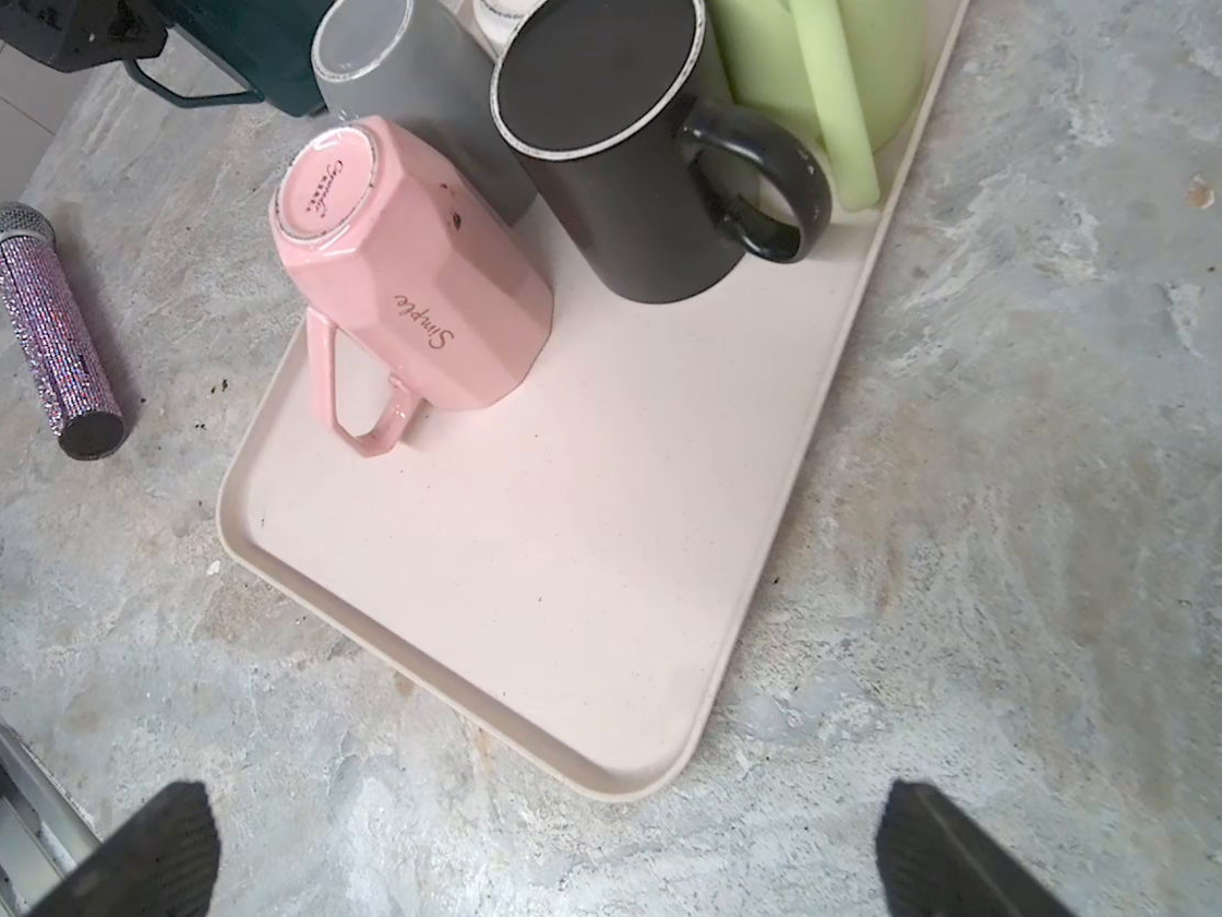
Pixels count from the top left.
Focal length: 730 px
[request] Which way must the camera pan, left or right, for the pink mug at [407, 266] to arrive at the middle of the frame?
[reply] left
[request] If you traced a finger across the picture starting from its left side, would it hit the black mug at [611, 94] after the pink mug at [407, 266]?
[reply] yes
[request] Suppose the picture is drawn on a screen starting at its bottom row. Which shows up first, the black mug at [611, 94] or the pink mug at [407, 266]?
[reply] the pink mug
